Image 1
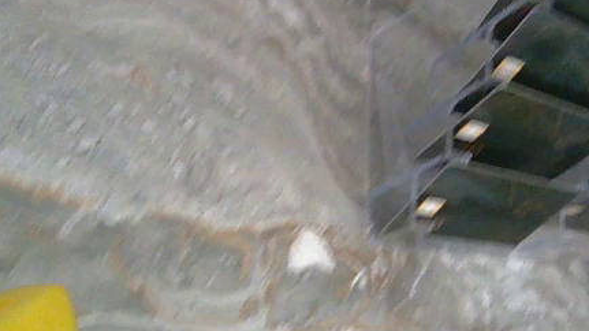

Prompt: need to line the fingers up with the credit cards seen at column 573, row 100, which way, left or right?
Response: The credit cards seen at column 573, row 100? right.

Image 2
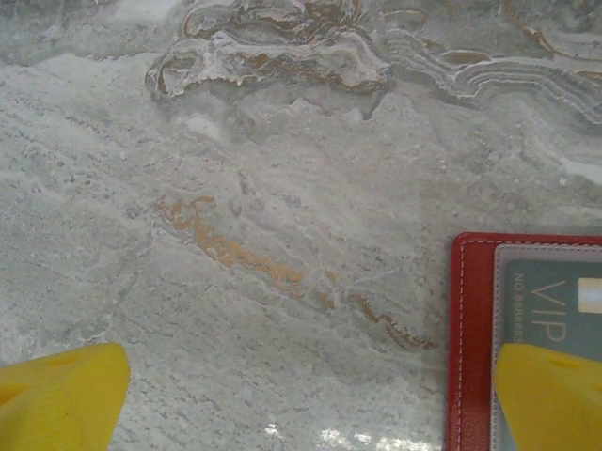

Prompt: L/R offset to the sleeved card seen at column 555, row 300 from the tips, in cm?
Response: 8 cm right or so.

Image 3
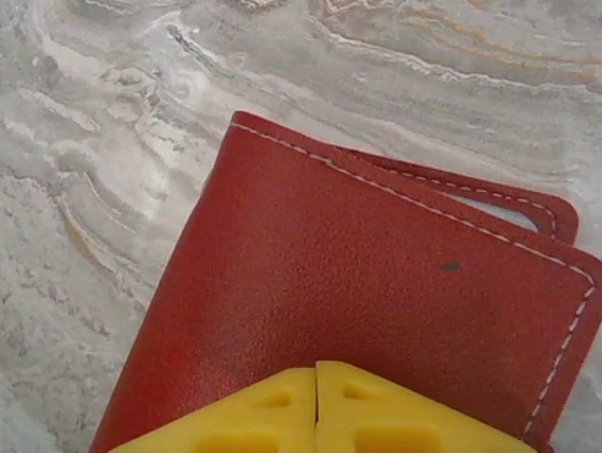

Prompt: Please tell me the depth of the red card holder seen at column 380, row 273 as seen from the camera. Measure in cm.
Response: 9 cm, roughly.

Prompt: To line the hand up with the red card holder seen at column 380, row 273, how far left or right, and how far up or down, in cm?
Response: It needs 1 cm right and 2 cm up.

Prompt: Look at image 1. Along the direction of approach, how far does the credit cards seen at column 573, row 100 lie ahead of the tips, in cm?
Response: Around 15 cm to go.

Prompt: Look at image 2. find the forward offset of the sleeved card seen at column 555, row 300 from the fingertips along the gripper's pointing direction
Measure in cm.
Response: 3 cm.

